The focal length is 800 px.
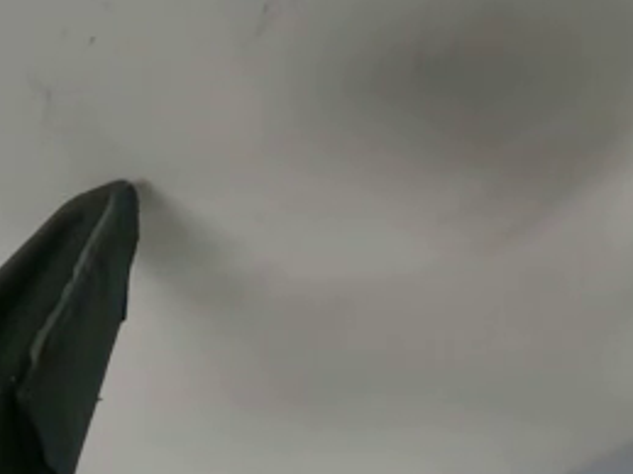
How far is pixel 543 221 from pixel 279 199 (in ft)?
0.20

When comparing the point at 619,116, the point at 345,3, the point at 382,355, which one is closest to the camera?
the point at 345,3

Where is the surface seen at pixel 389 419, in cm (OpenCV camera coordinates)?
(2.3, 5.6, 24.4)

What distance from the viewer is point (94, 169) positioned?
11.9 cm

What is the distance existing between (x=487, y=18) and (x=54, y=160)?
0.210ft

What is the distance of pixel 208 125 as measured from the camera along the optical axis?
11.6 cm

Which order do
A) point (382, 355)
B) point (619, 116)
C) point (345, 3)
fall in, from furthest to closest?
point (382, 355) > point (619, 116) > point (345, 3)

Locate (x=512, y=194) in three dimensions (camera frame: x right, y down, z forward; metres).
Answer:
(0.038, -0.008, 0.152)

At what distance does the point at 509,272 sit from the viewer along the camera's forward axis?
0.18 metres

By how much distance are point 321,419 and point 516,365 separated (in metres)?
0.06

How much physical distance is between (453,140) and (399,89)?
0.02 m

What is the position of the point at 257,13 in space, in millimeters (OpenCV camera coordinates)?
(-7, -28, 99)

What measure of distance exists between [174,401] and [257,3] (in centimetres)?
12.3

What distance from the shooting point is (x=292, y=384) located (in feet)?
0.67

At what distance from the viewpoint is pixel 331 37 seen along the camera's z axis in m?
0.11

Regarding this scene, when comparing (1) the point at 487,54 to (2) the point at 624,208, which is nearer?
(1) the point at 487,54

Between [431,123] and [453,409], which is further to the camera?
[453,409]

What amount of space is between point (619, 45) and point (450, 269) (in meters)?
0.07

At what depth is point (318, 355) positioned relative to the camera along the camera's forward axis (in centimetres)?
19.3

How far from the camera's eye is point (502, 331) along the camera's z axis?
0.691ft

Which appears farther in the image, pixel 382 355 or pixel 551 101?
pixel 382 355

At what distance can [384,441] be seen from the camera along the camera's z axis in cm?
26.2

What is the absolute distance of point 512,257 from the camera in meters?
0.18
